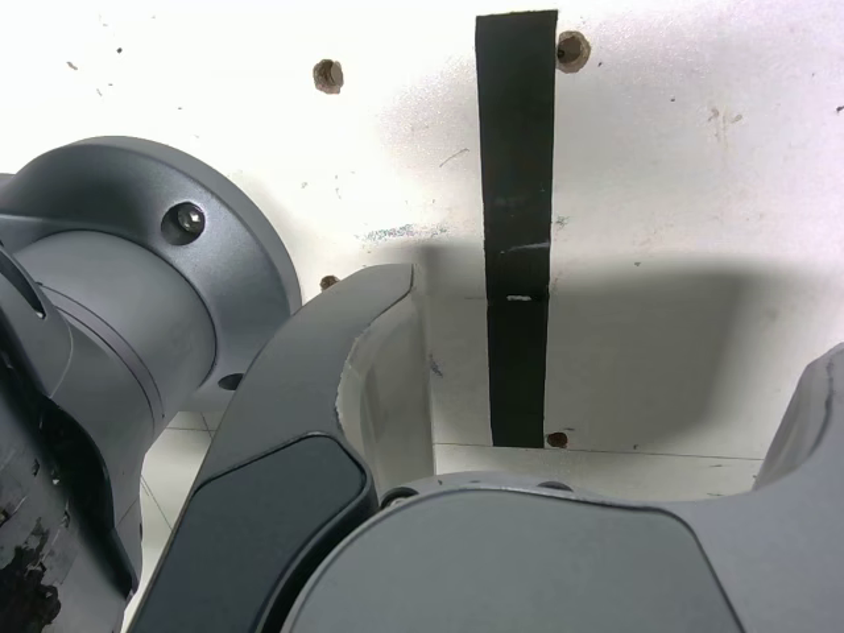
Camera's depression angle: 56 deg
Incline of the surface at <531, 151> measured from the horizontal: 1 deg
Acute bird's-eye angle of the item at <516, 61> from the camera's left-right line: 84 deg
